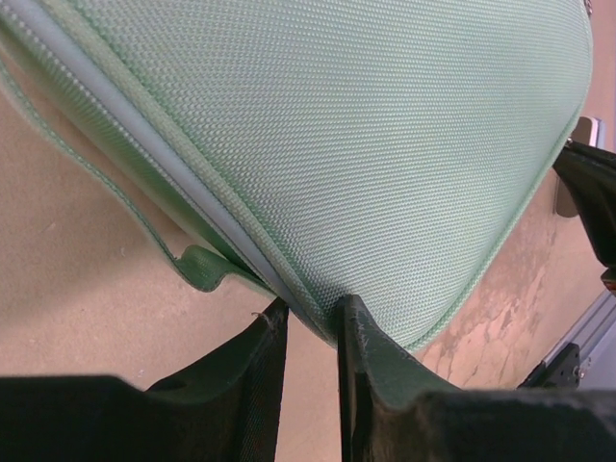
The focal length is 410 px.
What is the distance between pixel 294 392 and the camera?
0.251 m

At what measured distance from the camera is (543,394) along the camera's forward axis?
0.032 m

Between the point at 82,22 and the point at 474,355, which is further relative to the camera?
the point at 474,355

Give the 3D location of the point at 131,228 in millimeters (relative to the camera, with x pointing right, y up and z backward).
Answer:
(-76, 1, -185)

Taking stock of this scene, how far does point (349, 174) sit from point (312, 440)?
0.669 feet

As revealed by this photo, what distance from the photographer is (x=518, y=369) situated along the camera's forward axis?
1.407 ft

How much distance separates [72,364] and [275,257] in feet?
0.383

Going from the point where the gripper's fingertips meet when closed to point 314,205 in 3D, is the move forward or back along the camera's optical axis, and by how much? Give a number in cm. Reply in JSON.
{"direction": "back", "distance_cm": 2.1}

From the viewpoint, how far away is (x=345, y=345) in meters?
0.110

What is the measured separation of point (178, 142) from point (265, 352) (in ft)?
0.181

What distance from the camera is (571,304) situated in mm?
488

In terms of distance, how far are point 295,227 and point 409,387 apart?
64mm

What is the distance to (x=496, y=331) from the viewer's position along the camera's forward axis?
15.20 inches

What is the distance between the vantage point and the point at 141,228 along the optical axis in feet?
0.599

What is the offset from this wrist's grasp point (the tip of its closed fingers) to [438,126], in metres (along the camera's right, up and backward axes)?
(0.045, 0.066, -0.005)

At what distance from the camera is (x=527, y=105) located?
7.22 inches

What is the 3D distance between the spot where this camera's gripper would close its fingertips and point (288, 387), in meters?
0.122

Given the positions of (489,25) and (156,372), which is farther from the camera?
(156,372)

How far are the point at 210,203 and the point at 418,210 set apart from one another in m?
0.079

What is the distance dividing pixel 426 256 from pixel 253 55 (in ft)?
0.312

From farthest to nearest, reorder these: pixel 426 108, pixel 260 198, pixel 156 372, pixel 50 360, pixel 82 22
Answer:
pixel 156 372, pixel 50 360, pixel 426 108, pixel 260 198, pixel 82 22

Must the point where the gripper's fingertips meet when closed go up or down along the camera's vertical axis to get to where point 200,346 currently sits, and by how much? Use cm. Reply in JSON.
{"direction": "down", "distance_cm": 3.2}

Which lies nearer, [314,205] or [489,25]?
[314,205]

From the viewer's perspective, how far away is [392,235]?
147 mm

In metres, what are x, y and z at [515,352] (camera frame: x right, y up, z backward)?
(0.220, -0.129, -0.419)

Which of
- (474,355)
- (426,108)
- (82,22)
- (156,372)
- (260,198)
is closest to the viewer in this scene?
(82,22)

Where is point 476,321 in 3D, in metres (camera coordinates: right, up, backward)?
(0.153, -0.082, -0.363)
